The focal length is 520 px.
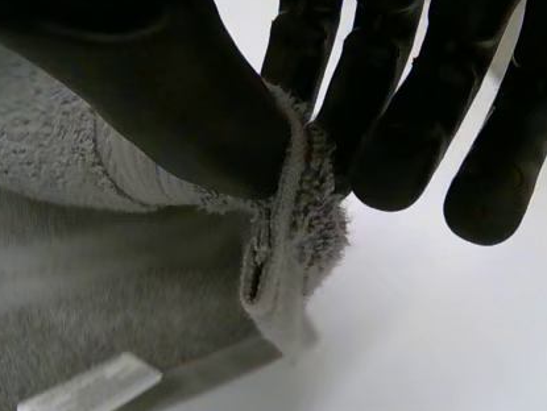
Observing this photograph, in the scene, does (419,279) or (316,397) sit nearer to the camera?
(316,397)

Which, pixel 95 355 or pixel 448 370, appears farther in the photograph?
pixel 448 370

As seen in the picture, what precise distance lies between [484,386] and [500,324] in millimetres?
62

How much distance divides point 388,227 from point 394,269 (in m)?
0.039

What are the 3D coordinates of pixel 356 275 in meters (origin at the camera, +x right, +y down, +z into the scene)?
(0.057, 0.049, 0.352)

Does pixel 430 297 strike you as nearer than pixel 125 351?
No

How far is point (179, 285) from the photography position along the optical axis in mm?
288

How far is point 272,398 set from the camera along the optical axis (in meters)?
0.280

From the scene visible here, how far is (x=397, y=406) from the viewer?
1.012 ft

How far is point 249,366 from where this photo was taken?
284 millimetres

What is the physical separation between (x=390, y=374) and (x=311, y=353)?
5.7 centimetres

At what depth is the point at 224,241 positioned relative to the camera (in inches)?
12.37

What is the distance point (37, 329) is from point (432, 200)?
0.320 metres

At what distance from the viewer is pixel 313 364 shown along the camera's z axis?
0.301 metres

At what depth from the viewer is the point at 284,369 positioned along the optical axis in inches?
11.48

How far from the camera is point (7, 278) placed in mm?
257

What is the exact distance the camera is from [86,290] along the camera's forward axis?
267mm

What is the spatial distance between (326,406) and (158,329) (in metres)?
0.104

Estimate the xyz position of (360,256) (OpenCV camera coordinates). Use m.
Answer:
(0.062, 0.036, 0.365)

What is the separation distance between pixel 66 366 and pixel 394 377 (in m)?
0.191

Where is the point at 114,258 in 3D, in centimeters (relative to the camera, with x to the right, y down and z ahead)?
(-8.3, 2.9, 28.0)
